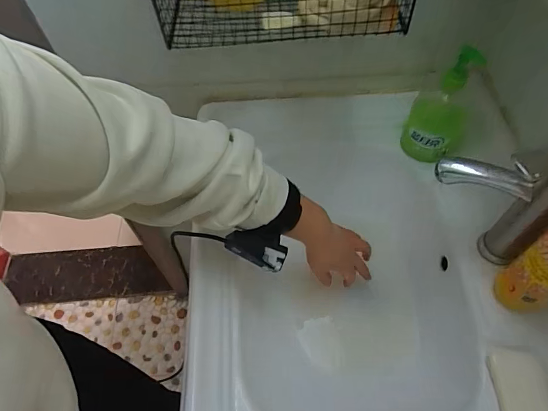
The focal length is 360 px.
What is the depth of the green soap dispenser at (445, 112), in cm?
54.0
